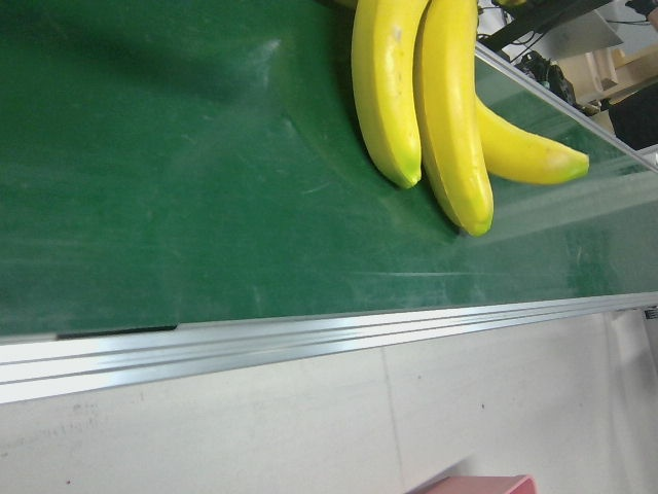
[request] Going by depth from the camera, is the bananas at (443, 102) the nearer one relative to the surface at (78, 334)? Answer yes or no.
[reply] No.
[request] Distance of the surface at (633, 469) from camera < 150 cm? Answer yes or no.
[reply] Yes.
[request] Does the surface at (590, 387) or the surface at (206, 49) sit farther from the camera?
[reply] The surface at (590, 387).
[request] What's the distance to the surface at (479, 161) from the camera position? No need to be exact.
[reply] 33 cm.
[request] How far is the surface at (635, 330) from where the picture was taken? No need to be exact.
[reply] 132 cm.
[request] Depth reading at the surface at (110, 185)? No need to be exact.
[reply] 19 cm.
